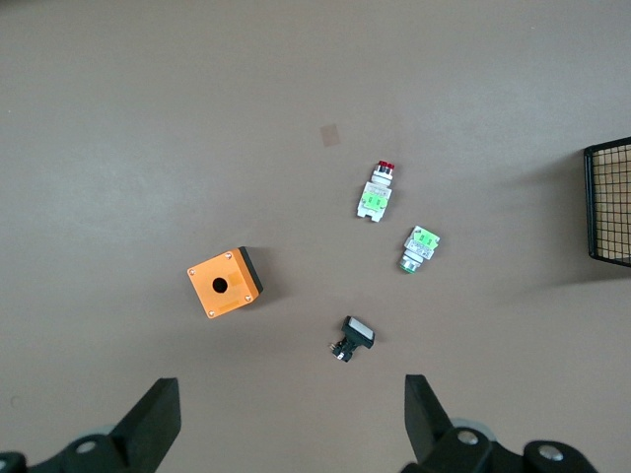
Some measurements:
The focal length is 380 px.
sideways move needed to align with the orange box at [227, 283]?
117 millimeters to the left to line up with the orange box at [227, 283].
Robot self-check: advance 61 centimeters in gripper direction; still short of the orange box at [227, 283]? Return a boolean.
False
